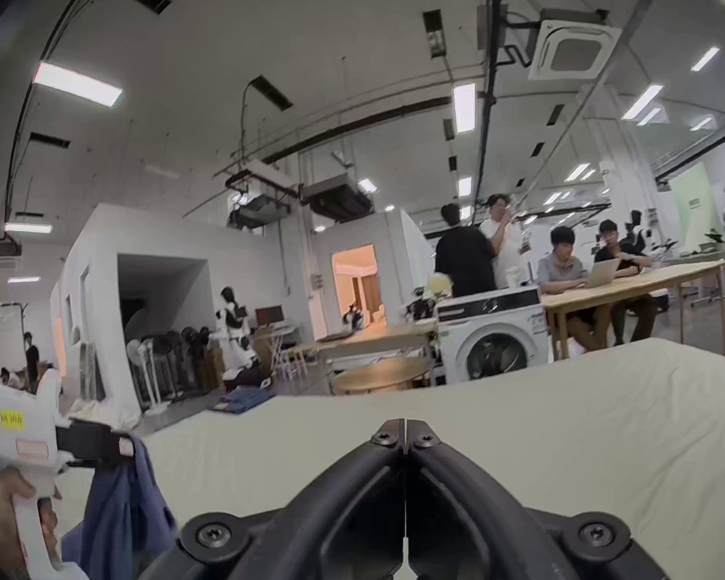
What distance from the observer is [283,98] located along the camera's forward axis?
4.67 m

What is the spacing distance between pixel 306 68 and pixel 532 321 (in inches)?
212.46

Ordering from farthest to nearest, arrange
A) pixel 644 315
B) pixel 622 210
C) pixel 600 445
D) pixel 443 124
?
pixel 443 124 → pixel 622 210 → pixel 644 315 → pixel 600 445

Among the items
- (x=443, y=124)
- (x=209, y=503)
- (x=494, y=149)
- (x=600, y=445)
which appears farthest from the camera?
(x=494, y=149)

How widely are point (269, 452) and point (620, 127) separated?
8.13 m

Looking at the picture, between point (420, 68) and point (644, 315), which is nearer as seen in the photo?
point (644, 315)

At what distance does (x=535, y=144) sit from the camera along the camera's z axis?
720.7cm

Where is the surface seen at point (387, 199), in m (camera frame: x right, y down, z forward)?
(0.835, -3.315, 9.739)

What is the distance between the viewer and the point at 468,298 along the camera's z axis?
4.579ft

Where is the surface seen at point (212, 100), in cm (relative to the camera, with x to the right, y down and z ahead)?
(-303.6, -362.1, 410.9)

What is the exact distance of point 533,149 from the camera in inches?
295.10

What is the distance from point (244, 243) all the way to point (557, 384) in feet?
20.43

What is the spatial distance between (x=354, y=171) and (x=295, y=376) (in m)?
6.50

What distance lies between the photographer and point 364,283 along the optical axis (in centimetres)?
723.3

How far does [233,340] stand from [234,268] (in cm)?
222.3

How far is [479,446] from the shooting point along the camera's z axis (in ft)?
1.61

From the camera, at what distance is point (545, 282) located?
6.098 ft

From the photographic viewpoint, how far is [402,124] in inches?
247.69

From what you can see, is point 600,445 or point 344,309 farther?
point 344,309

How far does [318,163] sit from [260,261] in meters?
3.45

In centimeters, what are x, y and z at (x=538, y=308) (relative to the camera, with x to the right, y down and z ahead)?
(91.0, 9.3, 123.8)

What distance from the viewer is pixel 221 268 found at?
514.0 cm

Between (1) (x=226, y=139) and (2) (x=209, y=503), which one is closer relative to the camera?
(2) (x=209, y=503)
